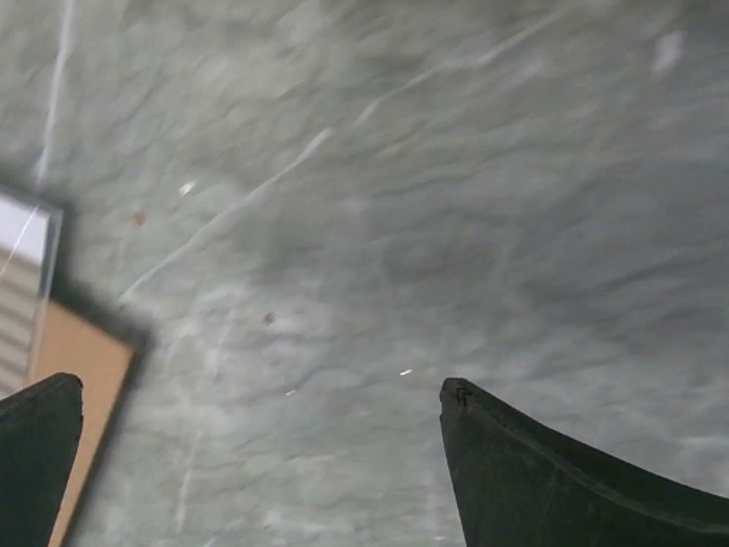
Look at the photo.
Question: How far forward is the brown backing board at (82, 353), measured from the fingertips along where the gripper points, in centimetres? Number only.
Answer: 3.8

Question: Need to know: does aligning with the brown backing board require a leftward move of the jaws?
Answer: yes

